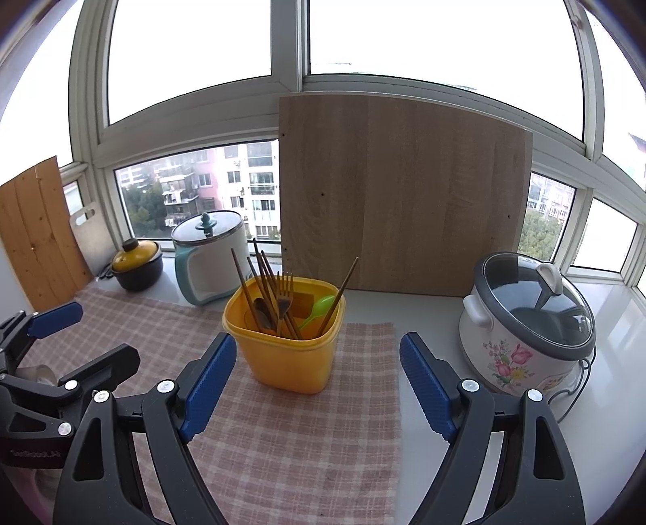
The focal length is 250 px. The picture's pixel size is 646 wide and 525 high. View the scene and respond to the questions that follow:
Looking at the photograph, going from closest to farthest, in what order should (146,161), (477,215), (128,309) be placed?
1. (477,215)
2. (128,309)
3. (146,161)

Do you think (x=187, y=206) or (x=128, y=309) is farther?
(x=187, y=206)

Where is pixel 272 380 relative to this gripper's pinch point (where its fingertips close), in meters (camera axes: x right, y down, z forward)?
(-0.067, 0.125, 0.199)

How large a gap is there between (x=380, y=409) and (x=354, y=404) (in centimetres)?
3.9

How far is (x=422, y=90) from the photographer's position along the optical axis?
0.40 m

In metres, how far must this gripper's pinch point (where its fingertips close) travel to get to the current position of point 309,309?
0.24

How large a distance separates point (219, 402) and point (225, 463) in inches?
4.03

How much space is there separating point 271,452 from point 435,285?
46.2cm

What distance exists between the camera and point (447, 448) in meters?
0.24

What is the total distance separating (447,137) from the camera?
38.3cm

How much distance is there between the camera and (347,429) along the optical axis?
0.29 m

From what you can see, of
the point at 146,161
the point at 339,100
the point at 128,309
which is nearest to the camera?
the point at 339,100

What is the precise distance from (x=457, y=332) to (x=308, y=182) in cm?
42.1

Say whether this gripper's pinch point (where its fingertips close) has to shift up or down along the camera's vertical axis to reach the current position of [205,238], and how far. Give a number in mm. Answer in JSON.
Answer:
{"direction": "up", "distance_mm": 96}

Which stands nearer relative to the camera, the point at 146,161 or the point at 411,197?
the point at 411,197

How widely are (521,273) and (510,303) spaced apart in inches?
2.69

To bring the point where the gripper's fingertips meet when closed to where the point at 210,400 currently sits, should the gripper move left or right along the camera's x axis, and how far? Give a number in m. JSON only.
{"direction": "left", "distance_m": 0.045}

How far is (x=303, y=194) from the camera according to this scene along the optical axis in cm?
48.1

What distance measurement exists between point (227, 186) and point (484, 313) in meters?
0.65

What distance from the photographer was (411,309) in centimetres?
49.1

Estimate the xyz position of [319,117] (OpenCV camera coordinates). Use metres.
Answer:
(0.003, -0.286, 0.410)

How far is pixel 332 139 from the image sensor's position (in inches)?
16.75

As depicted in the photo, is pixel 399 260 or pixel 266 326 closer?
pixel 266 326

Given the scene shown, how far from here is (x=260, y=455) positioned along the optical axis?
0.25 m

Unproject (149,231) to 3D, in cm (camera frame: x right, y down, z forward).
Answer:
(-59.9, -13.3, 72.9)

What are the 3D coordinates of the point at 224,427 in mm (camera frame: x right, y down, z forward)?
(-135, 228, 285)

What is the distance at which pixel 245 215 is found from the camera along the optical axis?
2.159 ft
